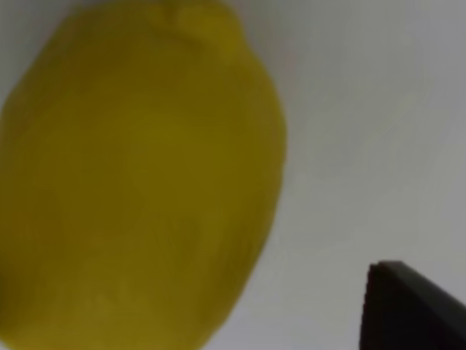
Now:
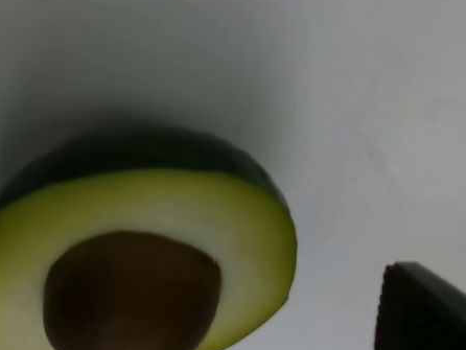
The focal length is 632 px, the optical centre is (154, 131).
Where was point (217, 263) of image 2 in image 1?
out of view
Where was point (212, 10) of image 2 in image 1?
out of view
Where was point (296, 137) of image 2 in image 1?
out of view
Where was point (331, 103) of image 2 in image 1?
out of view
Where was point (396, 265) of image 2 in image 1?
on the gripper
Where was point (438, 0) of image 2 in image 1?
out of view
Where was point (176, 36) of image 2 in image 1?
out of view
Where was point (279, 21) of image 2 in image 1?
out of view
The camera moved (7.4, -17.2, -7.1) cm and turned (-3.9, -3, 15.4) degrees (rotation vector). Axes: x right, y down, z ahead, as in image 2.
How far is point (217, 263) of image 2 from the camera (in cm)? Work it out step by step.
In image 1: out of view, so can't triangulate
Depth: about 13.5 cm
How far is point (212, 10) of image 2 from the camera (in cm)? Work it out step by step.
In image 1: out of view, so can't triangulate
Depth: about 14.6 cm
